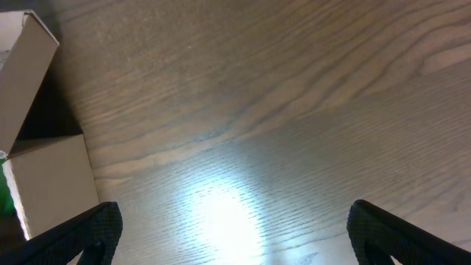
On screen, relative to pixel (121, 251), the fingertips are higher.
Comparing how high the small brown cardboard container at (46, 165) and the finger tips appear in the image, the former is higher.
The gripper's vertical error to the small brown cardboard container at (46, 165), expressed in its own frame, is 0.058 meters down.
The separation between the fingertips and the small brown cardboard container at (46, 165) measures 0.233 meters.
